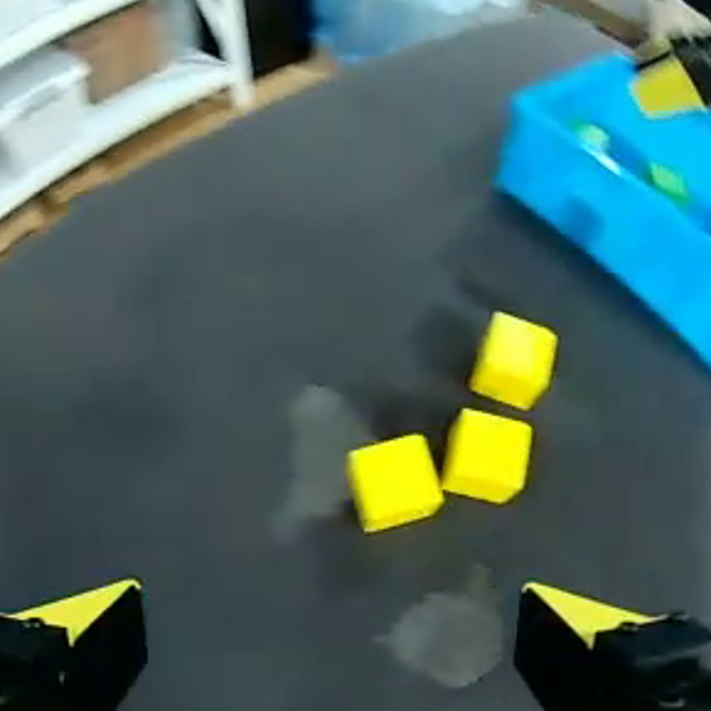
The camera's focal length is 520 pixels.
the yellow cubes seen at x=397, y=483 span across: 3 centimeters
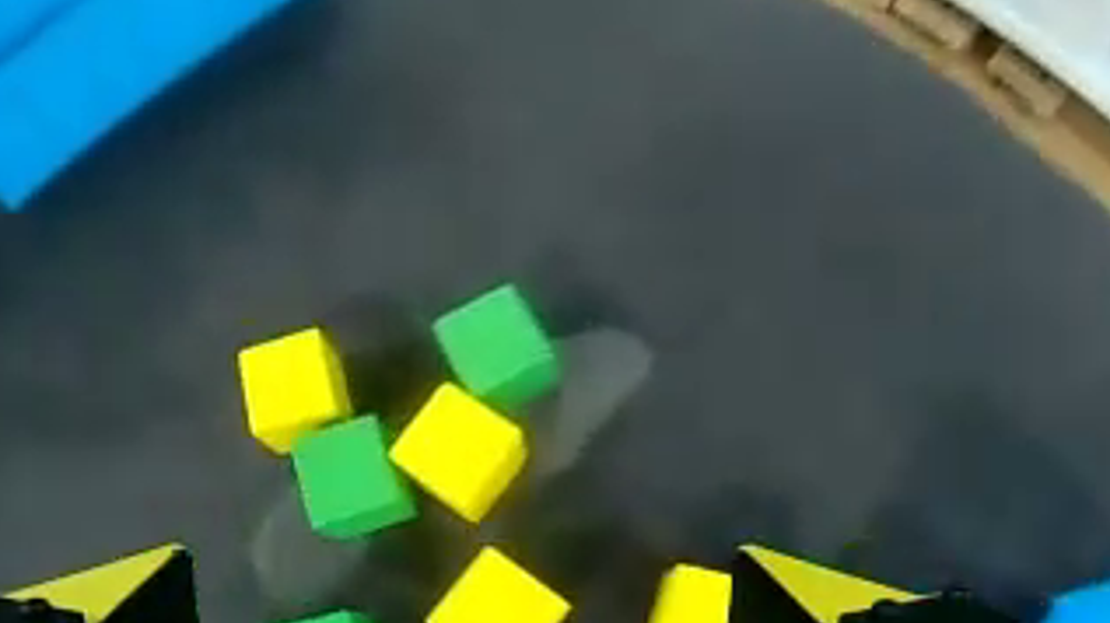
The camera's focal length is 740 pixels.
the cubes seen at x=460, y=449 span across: 4 centimeters
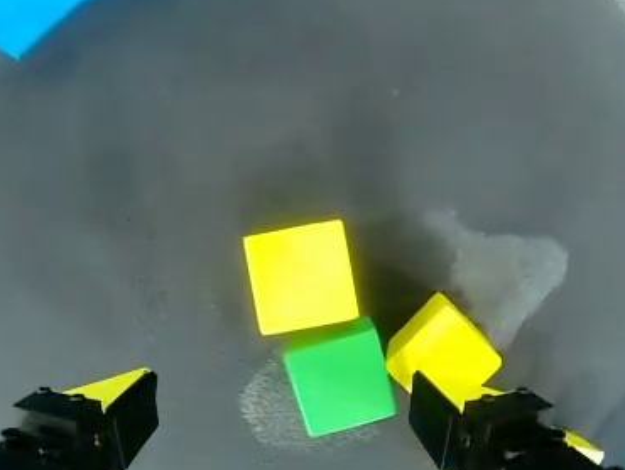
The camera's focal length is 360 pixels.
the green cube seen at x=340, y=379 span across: 3 centimeters
